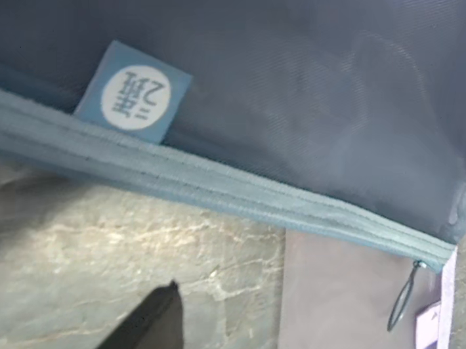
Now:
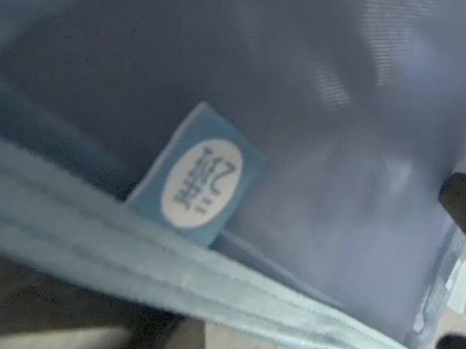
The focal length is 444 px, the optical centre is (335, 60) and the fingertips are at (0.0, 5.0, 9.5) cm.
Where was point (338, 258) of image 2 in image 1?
[331, 153]
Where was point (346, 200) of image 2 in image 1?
[326, 105]
